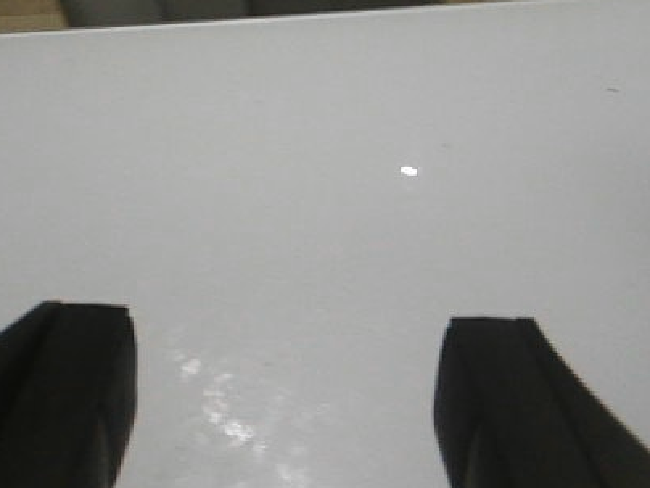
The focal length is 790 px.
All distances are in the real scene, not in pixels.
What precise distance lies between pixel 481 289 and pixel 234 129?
0.882 feet

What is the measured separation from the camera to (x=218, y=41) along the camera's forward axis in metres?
0.80

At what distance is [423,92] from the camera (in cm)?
70.3

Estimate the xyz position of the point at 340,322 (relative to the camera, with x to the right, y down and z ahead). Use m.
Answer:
(0.009, 0.049, 0.497)

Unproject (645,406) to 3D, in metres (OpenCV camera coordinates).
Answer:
(0.172, 0.086, 0.443)

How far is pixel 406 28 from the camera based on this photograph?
2.620 feet

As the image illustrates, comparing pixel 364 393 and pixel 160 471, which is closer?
pixel 160 471

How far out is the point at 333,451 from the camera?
0.43 metres

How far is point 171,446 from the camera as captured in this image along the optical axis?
0.43 m

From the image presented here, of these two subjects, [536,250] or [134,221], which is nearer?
[536,250]

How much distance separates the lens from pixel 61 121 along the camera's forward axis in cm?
69.3

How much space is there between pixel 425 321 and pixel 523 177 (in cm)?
16.8

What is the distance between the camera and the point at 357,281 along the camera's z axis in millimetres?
525

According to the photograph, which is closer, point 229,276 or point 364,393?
point 364,393

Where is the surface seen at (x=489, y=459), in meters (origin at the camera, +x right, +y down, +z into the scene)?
(0.018, 0.023, 0.090)

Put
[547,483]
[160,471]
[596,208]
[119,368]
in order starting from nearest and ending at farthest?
1. [547,483]
2. [119,368]
3. [160,471]
4. [596,208]

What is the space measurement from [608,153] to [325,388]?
12.34 inches

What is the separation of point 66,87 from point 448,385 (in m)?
0.70

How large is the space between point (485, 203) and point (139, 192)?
264mm

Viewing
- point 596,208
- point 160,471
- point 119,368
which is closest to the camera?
point 119,368

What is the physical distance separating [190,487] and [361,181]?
0.28 meters

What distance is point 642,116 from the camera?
2.163ft

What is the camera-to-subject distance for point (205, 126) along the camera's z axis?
67.8 centimetres
